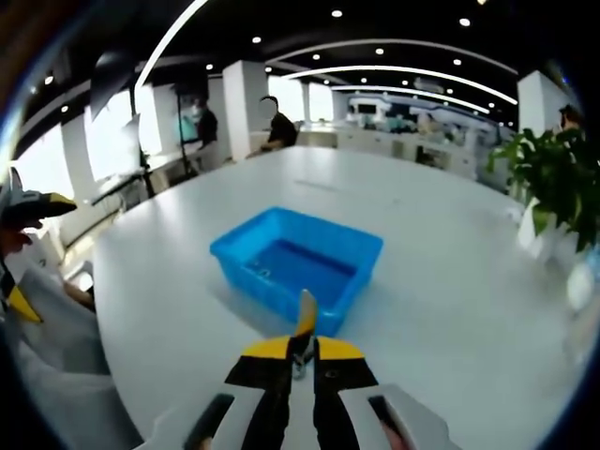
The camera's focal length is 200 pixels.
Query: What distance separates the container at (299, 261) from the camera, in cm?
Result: Its depth is about 27.0cm.
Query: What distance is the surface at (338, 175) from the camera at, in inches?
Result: 23.6in.
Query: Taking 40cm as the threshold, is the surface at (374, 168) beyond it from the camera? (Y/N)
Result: Y
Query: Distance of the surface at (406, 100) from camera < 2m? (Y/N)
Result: N
